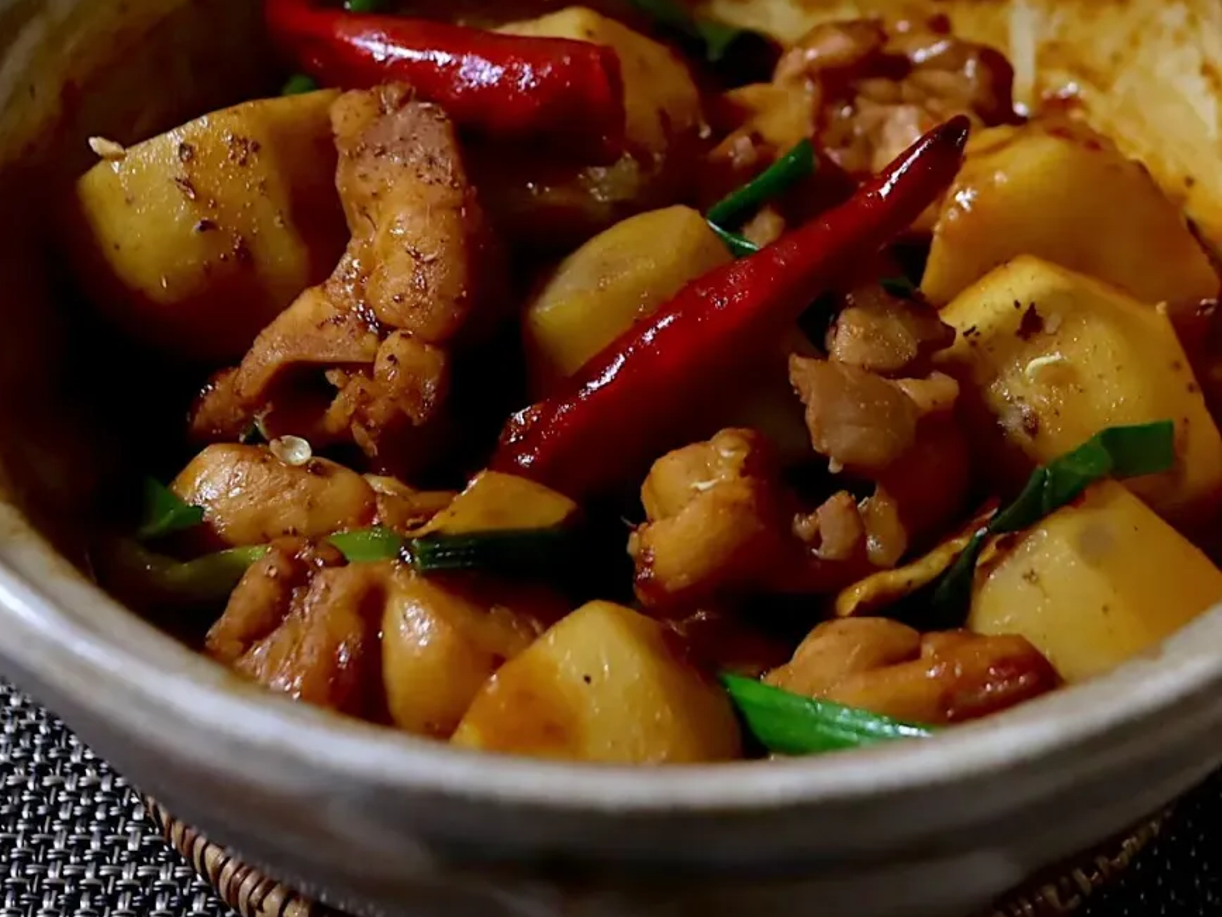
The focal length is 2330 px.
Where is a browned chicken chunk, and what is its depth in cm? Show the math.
Position in the image: (373, 297)
Endpoints: (314, 444), (444, 114)
Size in pixels = sqrt((444 - 314)**2 + (444 - 114)**2) = 355 px
Actual size ~ 5.0 cm
Depth = focal length * actual size / size in pixels = 2330 * 5.0 / 355 = 32.8 cm
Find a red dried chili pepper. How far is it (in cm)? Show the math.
Position in the image: (714, 337)
Endpoints: (528, 476), (967, 134)
Size in pixels = sqrt((967 - 528)**2 + (476 - 134)**2) = 556 px
Actual size ~ 7.8 cm
Depth = focal length * actual size / size in pixels = 2330 * 7.8 / 556 = 32.7 cm
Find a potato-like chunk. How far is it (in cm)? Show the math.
Position in the image: (604, 697)
Endpoints: (477, 695), (728, 700)
Size in pixels = sqrt((728 - 477)**2 + (700 - 695)**2) = 251 px
Actual size ~ 3.1 cm
Depth = focal length * actual size / size in pixels = 2330 * 3.1 / 251 = 28.8 cm
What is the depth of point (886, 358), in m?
0.321
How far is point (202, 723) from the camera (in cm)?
25.7
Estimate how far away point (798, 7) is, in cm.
41.1
